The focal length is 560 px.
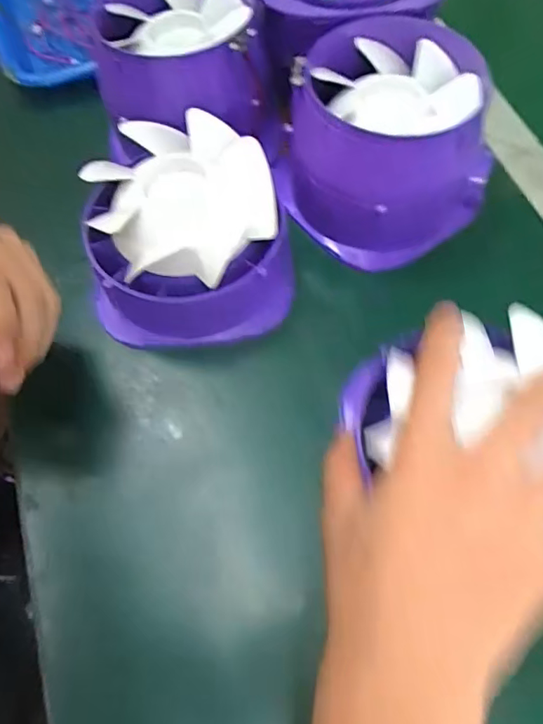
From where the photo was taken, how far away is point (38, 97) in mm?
469

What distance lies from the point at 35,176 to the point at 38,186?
1.0cm

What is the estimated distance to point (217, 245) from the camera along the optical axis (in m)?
0.398

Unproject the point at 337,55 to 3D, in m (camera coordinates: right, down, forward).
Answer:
(0.043, -0.202, 0.368)

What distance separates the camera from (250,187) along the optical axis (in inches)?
14.25

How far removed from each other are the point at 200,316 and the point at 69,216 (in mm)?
261

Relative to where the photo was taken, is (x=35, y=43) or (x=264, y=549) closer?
(x=264, y=549)

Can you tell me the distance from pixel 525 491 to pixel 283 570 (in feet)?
0.790

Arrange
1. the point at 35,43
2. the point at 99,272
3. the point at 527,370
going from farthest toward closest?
the point at 35,43 → the point at 99,272 → the point at 527,370

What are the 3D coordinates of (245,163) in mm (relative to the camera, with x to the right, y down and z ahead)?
(-16, -124, 349)

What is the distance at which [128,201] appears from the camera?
342 mm

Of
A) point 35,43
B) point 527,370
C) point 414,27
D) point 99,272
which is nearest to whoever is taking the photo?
point 527,370

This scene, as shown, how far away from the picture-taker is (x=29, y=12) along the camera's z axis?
20.32 inches

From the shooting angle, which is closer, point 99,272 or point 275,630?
point 99,272

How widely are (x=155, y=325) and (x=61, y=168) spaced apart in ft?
0.776

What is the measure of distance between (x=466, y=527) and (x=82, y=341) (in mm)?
273

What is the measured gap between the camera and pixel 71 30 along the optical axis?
0.508 meters

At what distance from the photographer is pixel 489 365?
0.280 meters

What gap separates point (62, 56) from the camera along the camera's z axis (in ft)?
1.639

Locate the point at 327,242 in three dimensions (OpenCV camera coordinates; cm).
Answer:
(4.0, -8.6, 39.9)

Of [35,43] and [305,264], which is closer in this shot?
[305,264]

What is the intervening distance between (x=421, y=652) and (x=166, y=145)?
329mm

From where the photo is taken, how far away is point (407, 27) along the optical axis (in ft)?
1.244
